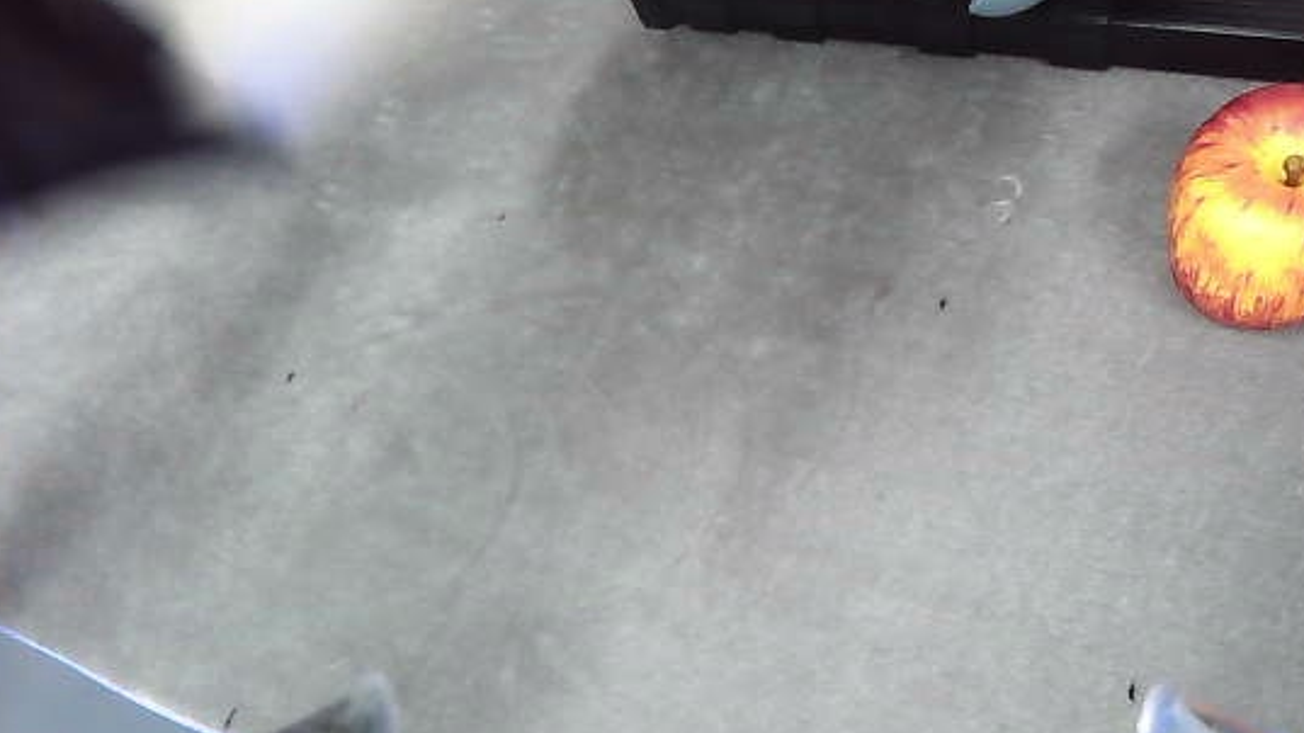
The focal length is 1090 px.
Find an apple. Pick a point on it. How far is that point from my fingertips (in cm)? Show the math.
Where the fingertips would meet: at (776, 717), depth ≈ 13.4 cm
Apple: at (1285, 200), depth ≈ 33.3 cm
Ahead = object depth - fingertip depth = 33.3 - 13.4 = 19.9 cm
Right of the fingertips ≈ 15.4 cm
Down from the fingertips ≈ -11.8 cm
Total distance = sqrt(ahead^2 + right^2 + down^2) = sqrt(19.9^2 + 15.4^2 + (-11.8)^2) = 27.8 cm
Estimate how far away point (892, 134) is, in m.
0.464
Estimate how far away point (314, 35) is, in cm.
59.6
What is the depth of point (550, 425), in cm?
45.5
